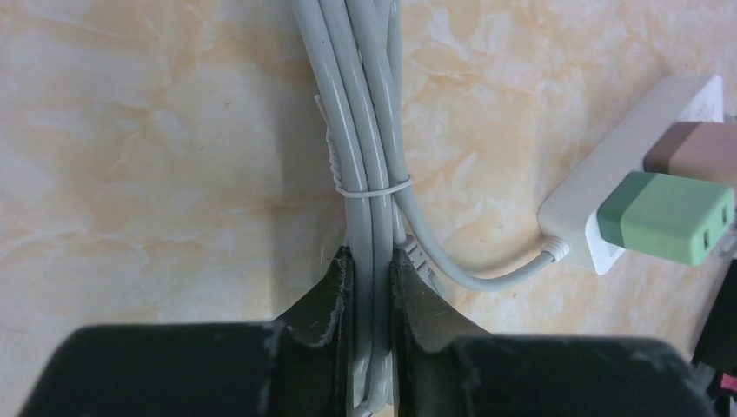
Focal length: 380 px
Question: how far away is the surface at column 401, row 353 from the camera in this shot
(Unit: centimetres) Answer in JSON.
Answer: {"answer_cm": 9.1}

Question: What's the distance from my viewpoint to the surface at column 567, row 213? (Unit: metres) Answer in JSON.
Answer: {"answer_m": 0.207}

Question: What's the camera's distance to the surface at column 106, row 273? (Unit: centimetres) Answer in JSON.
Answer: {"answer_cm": 12.1}

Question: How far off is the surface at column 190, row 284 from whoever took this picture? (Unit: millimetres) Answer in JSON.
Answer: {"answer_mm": 135}

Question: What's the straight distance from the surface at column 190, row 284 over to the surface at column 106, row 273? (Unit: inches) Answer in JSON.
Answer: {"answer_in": 1.0}

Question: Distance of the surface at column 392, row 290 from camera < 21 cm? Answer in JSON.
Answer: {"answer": true}

